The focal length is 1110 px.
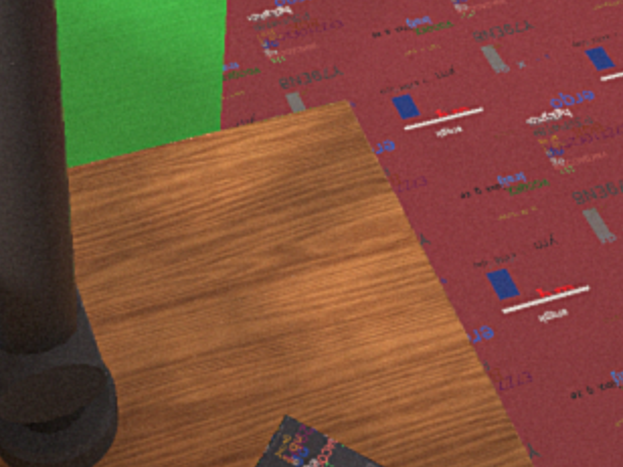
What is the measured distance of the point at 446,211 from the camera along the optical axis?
1749 mm

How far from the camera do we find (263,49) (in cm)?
189.7

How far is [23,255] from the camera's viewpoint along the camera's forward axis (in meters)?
0.451

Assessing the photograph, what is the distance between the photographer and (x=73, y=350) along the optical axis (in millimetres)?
531

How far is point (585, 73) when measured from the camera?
6.336 ft

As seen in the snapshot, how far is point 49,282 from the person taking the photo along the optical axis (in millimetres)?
478

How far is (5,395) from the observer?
52.4cm
